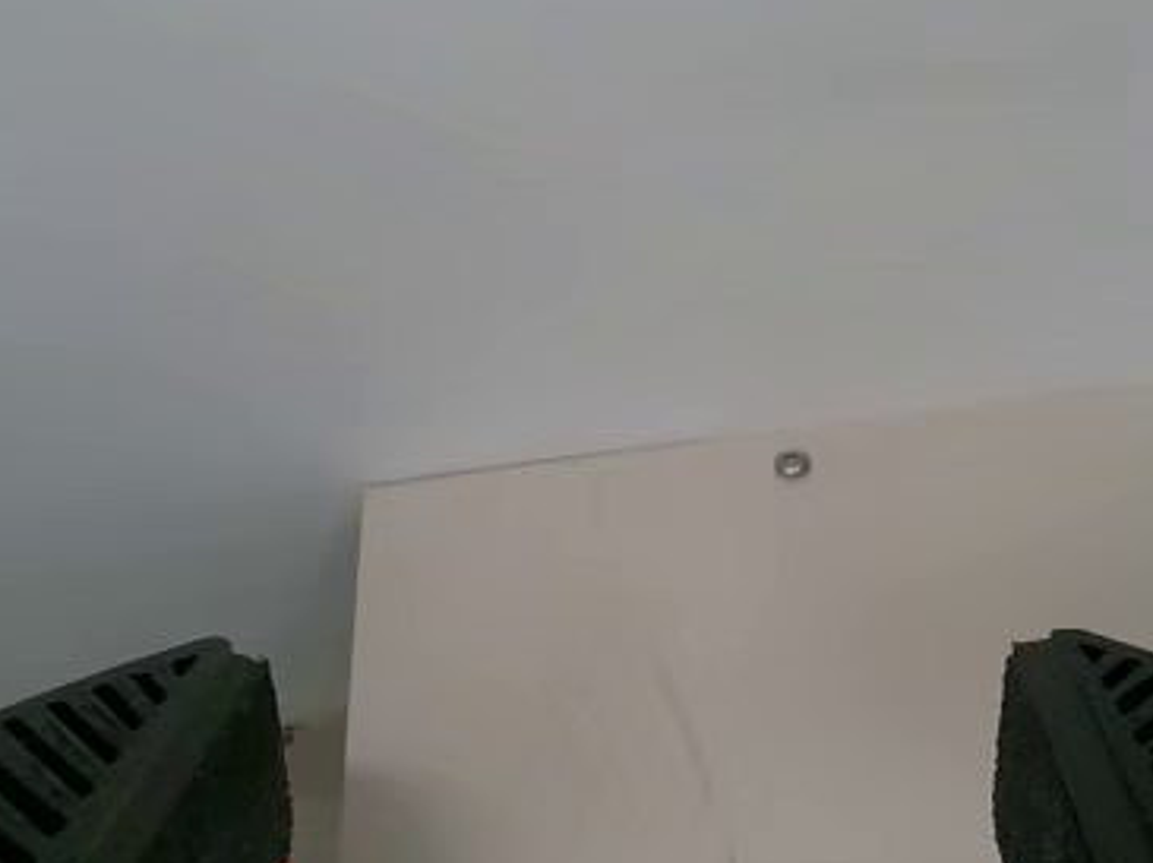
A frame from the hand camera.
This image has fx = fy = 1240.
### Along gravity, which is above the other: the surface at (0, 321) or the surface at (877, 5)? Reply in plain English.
It's the surface at (877, 5).

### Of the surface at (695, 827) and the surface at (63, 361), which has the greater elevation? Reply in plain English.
It's the surface at (63, 361).

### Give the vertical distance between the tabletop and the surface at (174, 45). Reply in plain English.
Its height is 189 millimeters.

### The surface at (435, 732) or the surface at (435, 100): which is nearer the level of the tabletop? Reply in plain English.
It's the surface at (435, 732).

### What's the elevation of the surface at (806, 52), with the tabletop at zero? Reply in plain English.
Its height is 162 millimeters.

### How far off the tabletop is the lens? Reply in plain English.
The camera is at 373 millimeters.

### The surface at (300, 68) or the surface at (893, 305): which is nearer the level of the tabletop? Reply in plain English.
It's the surface at (893, 305).

